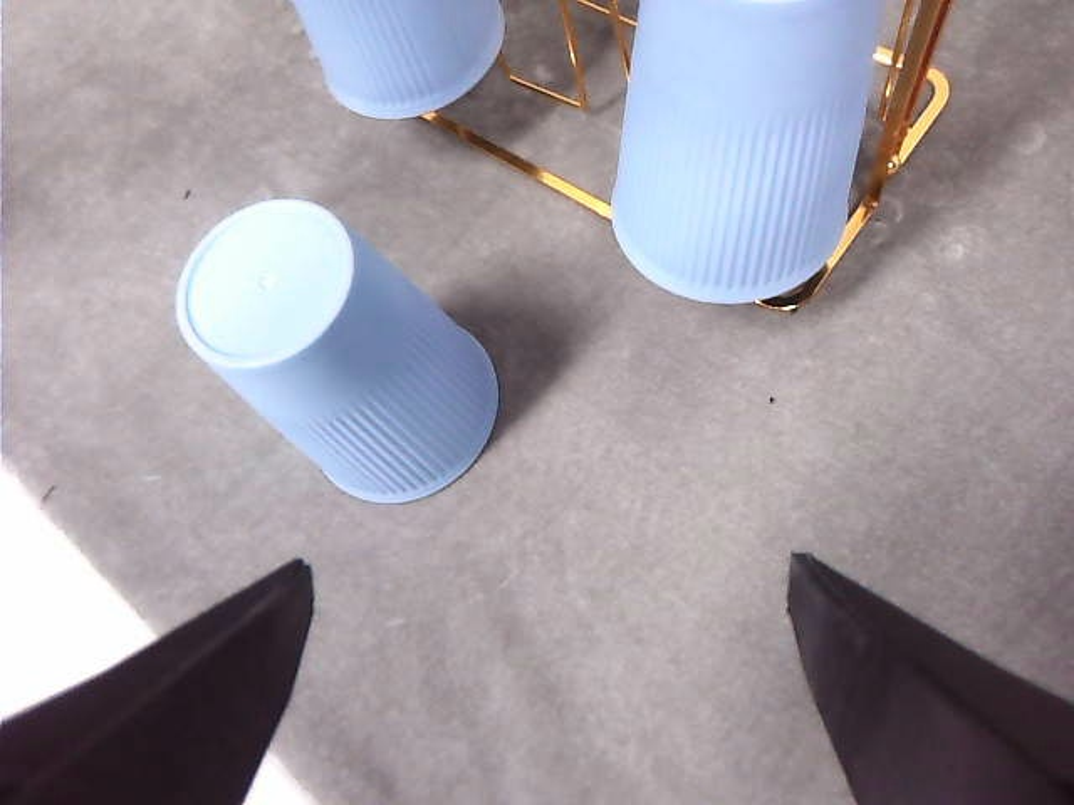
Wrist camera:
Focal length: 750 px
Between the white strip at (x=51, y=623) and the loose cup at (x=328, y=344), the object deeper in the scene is the white strip.
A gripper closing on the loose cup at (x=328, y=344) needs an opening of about 6.6 cm.
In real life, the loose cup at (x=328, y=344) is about 12.5 cm long.
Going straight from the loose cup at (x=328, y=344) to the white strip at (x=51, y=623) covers 20.5 cm.
